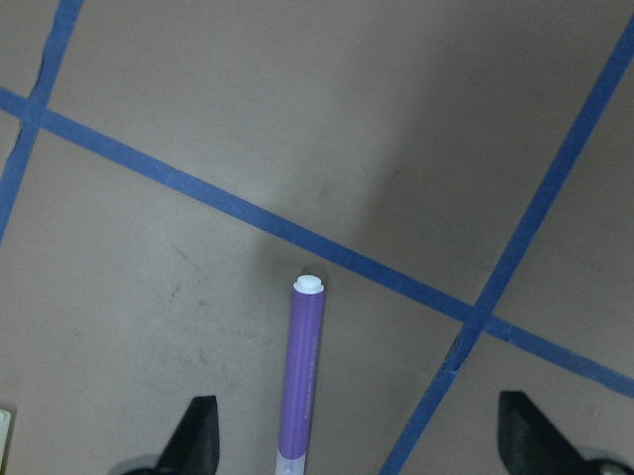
closer to viewer the spot at [308, 32] vs the spot at [322, 406]	The spot at [308, 32]
the spot at [535, 55] distance from lens	21 cm
the spot at [43, 208] depth value	23 cm
the spot at [397, 167] range from camera	22 cm
distance from the spot at [53, 222] to the spot at [535, 55]	25 cm
the spot at [53, 222] range from camera	23 cm
viewer distance to the spot at [326, 39]	21 cm
